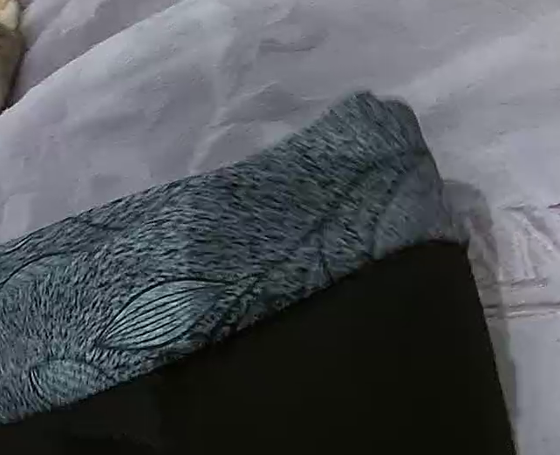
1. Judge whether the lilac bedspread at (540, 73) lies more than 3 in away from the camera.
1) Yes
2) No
1)
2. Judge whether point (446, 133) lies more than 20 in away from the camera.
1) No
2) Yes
1)
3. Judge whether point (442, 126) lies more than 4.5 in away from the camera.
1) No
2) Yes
2)
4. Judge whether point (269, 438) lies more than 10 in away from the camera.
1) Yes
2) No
2)
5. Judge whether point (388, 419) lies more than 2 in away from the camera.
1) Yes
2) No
1)
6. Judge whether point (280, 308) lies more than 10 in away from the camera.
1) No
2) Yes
1)
